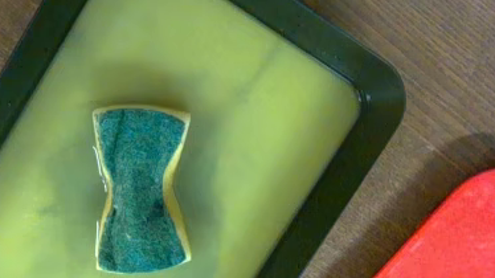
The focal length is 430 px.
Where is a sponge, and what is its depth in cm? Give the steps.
Position in the image: (140, 133)
Opposite edges: (141, 106), (141, 272)
Apparent span = 272 - 106 = 166 px
Physical span ≈ 9.0 cm
Depth = focal length · physical span / apparent span = 430 · 9.0 / 166 = 23.3 cm
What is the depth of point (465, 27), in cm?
26.7
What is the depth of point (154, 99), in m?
0.256
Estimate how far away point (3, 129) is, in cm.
24.0
